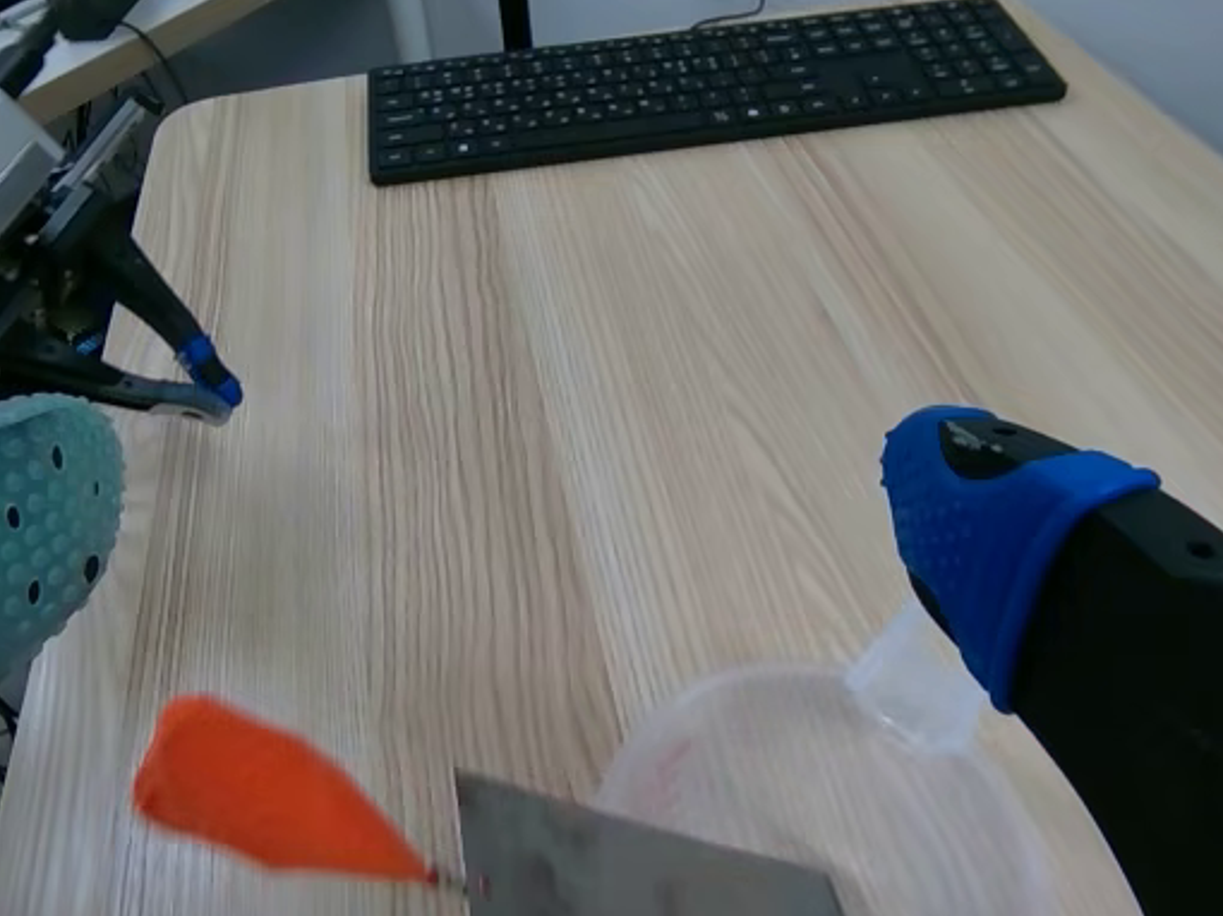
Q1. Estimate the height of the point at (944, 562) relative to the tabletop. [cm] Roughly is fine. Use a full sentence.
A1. Measured up from the tabletop, the point at (944, 562) is at 21cm.

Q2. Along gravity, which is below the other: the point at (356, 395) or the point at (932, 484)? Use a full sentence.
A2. The one that's lower is the point at (356, 395).

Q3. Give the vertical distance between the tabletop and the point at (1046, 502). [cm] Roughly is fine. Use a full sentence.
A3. Relative to the tabletop, the height of the point at (1046, 502) is 22cm.

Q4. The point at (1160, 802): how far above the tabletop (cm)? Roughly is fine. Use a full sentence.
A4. Measured up from the tabletop, the point at (1160, 802) is at 21cm.

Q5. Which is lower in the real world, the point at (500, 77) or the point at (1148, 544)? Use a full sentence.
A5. The one that's lower is the point at (500, 77).

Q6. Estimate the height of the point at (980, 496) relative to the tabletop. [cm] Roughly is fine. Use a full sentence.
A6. The point at (980, 496) is 22cm above the tabletop.

